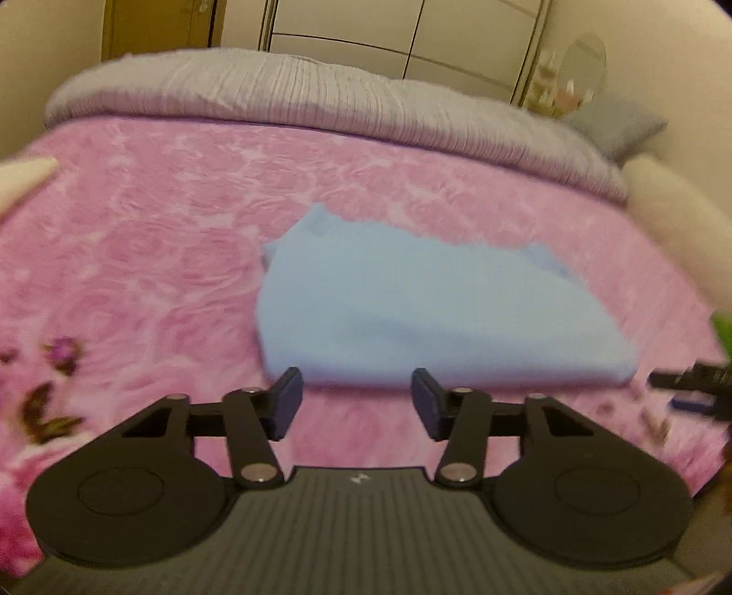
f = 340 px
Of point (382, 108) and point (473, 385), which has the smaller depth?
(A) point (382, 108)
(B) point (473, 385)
(B) point (473, 385)

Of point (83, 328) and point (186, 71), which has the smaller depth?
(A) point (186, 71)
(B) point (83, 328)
(B) point (83, 328)

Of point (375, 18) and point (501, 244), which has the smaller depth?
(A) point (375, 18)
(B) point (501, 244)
(B) point (501, 244)

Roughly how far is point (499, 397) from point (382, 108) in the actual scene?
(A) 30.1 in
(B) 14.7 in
(A) 30.1 in

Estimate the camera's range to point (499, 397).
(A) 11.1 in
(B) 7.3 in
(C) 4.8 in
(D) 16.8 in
(A) 11.1 in

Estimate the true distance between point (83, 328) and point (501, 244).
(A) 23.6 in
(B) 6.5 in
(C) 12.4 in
(A) 23.6 in

